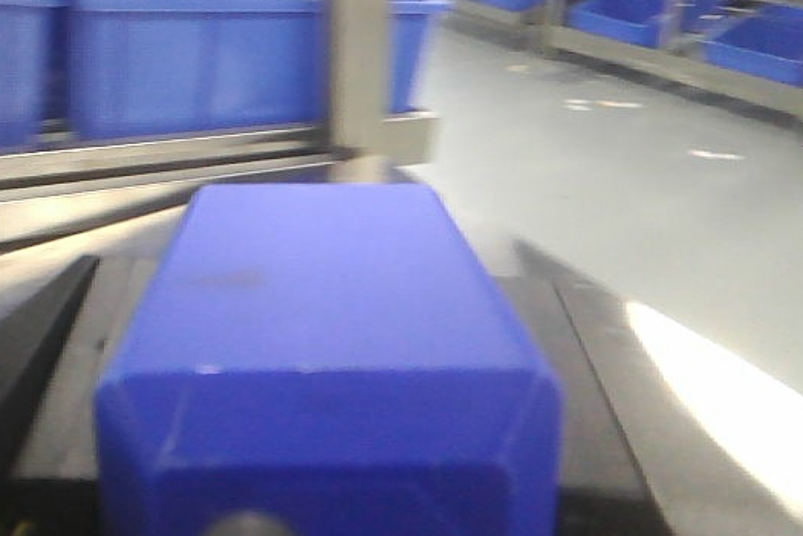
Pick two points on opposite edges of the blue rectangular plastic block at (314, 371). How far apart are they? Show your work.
True span ≈ 4.1 cm
Edges: (106, 371), (552, 371)
Span in pixels = 552 - 106 = 446 px
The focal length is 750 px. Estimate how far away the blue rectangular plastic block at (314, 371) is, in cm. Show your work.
Depth = focal length × true span / span in pixels = 750 × 4.1 / 446 = 6.9 cm
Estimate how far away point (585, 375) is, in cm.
8.9
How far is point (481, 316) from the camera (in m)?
0.078
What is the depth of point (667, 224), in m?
2.236
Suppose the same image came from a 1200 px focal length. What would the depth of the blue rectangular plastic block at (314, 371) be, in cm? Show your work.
Depth = focal length × true span / span in pixels = 1200 × 4.1 / 446 = 11.0 cm
